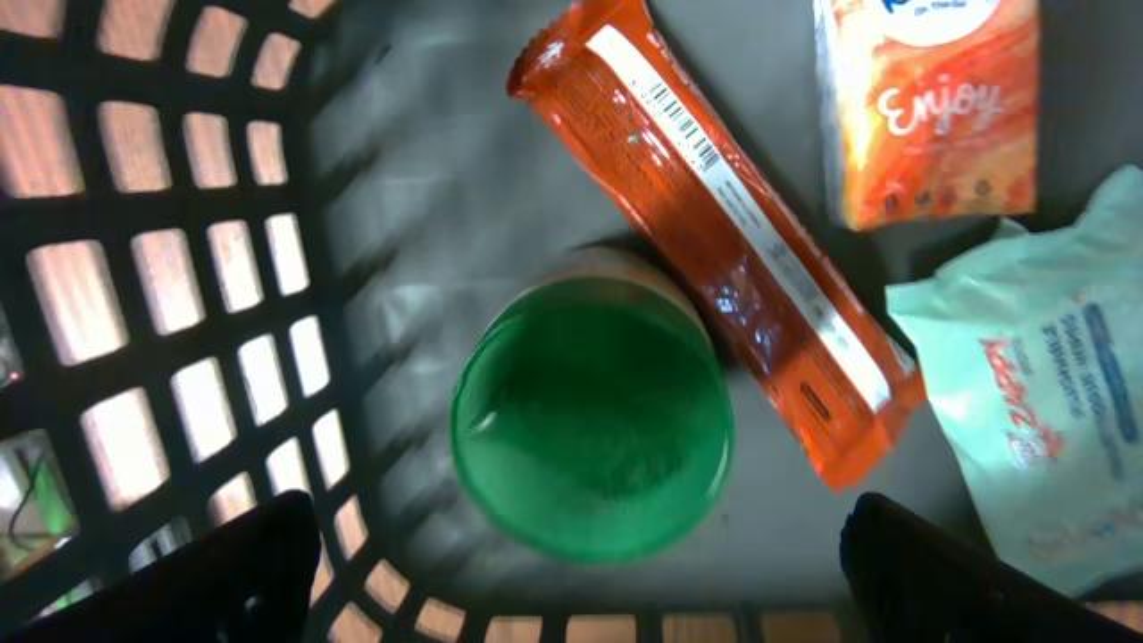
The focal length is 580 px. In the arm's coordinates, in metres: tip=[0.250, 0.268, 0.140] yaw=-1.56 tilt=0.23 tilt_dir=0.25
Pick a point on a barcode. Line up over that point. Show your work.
Barcode: pixel (670, 109)
Spot straight below the gripper: (580, 435)
Error right in the picture ≈ 0.023 m
Error up in the picture ≈ 0.077 m
Picture right, in the arm's axes = (cos(yaw), sin(yaw)) = (cos(-1.56), sin(-1.56)) = (0.011, -1.000)
Picture up, in the arm's axes = (-sin(yaw), cos(yaw)) = (1.000, 0.011)
Move = error right · picture right + error up · picture up = 0.023 · (0.011, -1.000) + 0.077 · (1.000, 0.011) = (0.077, -0.022) m
Target = tip + move = (0.250, 0.268) + (0.077, -0.022) = (0.327, 0.246) m
Distance to move = √(0.077² + (-0.022)²) = 0.080 m
Lined up before moving (within 0.02 m)? 0.080 ≥ 0.02, so no
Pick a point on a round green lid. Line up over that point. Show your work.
Round green lid: pixel (593, 420)
Spot straight below the gripper: (580, 435)
Error right in the picture ≈ 0.003 m
Error up in the picture ≈ 0.003 m
Picture right, in the arm's axes = (cos(yaw), sin(yaw)) = (cos(-1.56), sin(-1.56)) = (0.011, -1.000)
Picture up, in the arm's axes = (-sin(yaw), cos(yaw)) = (1.000, 0.011)
Move = error right · picture right + error up · picture up = 0.003 · (0.011, -1.000) + 0.003 · (1.000, 0.011) = (0.003, -0.003) m
Target = tip + move = (0.250, 0.268) + (0.003, -0.003) = (0.253, 0.265) m
Distance to move = √(0.003² + (-0.003)²) = 0.004 m
Lined up before moving (within 0.02 m)? 0.004 < 0.02, so yes
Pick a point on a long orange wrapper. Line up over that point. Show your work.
Long orange wrapper: pixel (733, 242)
Spot straight below the gripper: (580, 435)
Error right in the picture ≈ 0.044 m
Error up in the picture ≈ 0.038 m
Picture right, in the arm's axes = (cos(yaw), sin(yaw)) = (cos(-1.56), sin(-1.56)) = (0.011, -1.000)
Picture up, in the arm's axes = (-sin(yaw), cos(yaw)) = (1.000, 0.011)
Move = error right · picture right + error up · picture up = 0.044 · (0.011, -1.000) + 0.038 · (1.000, 0.011) = (0.038, -0.044) m
Target = tip + move = (0.250, 0.268) + (0.038, -0.044) = (0.288, 0.224) m
Distance to move = √(0.038² + (-0.044)²) = 0.058 m
Lined up before moving (within 0.02 m)? 0.058 ≥ 0.02, so no
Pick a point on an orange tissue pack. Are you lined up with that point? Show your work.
Orange tissue pack: pixel (929, 108)
Spot straight below the gripper: (580, 435)
Error right in the picture ≈ 0.094 m
Error up in the picture ≈ 0.076 m
Picture right, in the arm's axes = (cos(yaw), sin(yaw)) = (cos(-1.56), sin(-1.56)) = (0.011, -1.000)
Picture up, in the arm's axes = (-sin(yaw), cos(yaw)) = (1.000, 0.011)
Move = error right · picture right + error up · picture up = 0.094 · (0.011, -1.000) + 0.076 · (1.000, 0.011) = (0.077, -0.093) m
Target = tip + move = (0.250, 0.268) + (0.077, -0.093) = (0.327, 0.175) m
Distance to move = √(0.077² + (-0.093)²) = 0.121 m
Lined up (within 0.02 m)? 0.121 ≥ 0.02, so no
